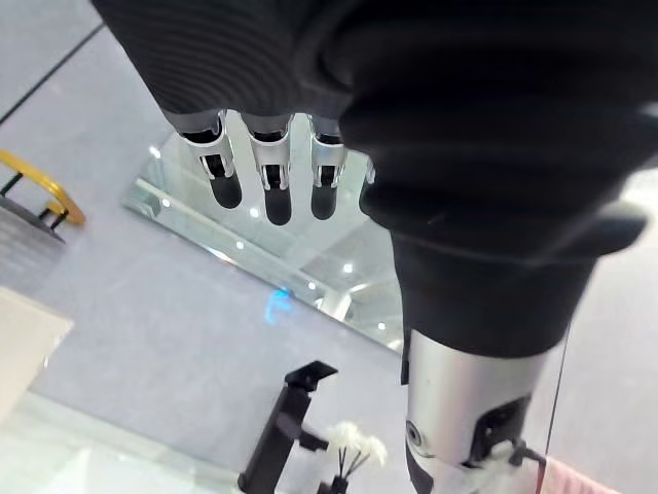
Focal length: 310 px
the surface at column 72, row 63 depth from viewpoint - 0.64 m
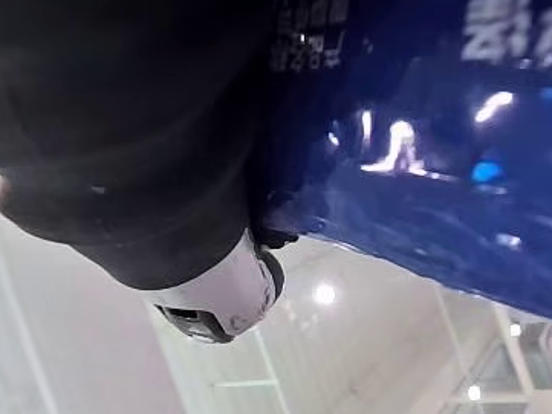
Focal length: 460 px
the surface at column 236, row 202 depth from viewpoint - 0.08 m
